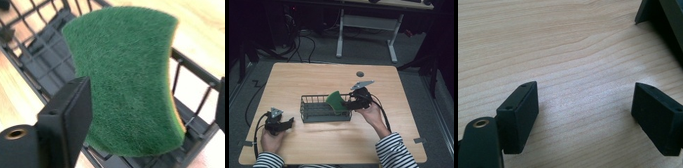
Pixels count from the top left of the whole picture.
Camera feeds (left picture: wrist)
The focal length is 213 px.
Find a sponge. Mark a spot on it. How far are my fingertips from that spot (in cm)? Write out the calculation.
Where the fingertips would meet: at (153, 96), depth ≈ 11.2 cm
Sponge: at (125, 79), depth ≈ 13.5 cm
Forward = object depth - fingertip depth = 13.5 - 11.2 = 2.3 cm
Right of the fingertips ≈ -1.6 cm
Down from the fingertips ≈ -0.9 cm
Total distance = √(forward² + right² + down²) = √(2.3² + (-1.6)² + (-0.9)²) = 2.9 cm
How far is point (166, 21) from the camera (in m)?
0.126
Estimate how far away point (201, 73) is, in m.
0.141
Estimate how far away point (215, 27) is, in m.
0.292
